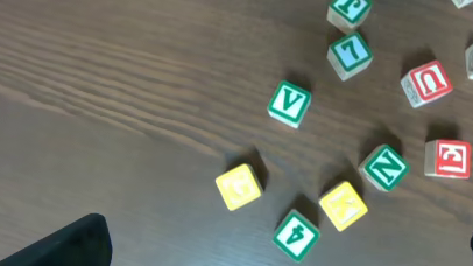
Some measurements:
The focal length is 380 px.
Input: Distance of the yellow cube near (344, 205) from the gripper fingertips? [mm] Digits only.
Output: 232
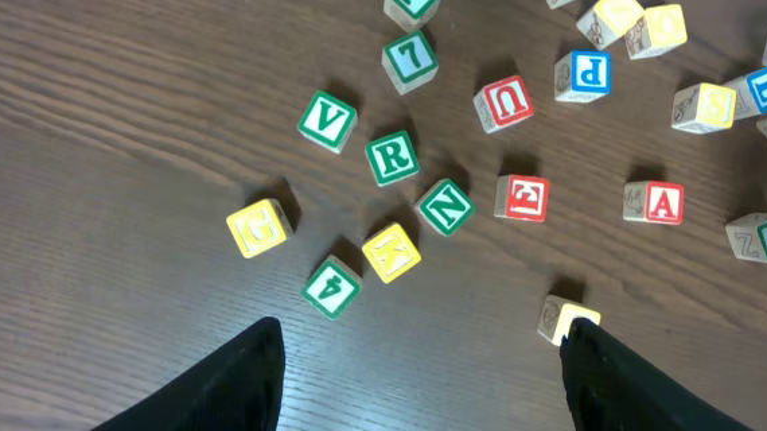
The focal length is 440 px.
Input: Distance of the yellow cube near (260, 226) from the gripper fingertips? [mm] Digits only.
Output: 216
